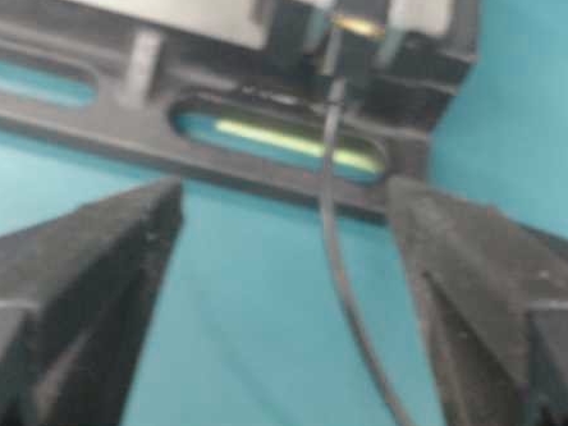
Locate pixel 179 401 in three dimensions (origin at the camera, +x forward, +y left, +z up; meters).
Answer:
(0.252, 0.031, -0.056)

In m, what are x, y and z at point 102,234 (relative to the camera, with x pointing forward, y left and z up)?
(0.113, 0.025, -0.003)

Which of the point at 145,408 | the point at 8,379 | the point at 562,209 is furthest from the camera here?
the point at 562,209

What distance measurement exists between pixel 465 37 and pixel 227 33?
0.077 metres

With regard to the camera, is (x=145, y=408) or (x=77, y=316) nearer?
(x=77, y=316)

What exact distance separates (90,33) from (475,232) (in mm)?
200

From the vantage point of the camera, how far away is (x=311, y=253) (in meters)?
0.282

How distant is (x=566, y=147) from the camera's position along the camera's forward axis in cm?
32.1

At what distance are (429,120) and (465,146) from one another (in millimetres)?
36

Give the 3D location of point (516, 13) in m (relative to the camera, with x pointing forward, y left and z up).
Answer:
(0.362, -0.102, 0.088)

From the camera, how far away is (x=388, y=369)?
263 millimetres

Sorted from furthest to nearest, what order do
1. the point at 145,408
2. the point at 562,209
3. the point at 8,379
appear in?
1. the point at 562,209
2. the point at 145,408
3. the point at 8,379

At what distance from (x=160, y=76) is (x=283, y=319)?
0.092 metres

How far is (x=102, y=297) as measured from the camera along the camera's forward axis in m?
0.109

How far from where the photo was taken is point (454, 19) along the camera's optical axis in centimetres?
26.5

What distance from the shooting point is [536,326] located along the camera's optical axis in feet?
0.275

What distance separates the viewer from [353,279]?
0.280m

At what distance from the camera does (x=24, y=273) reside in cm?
9.5

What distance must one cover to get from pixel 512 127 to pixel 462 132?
21mm

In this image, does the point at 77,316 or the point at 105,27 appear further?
the point at 105,27

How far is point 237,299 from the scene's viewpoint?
0.270 meters

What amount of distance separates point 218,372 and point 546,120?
0.167 m

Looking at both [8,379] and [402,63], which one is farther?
[402,63]
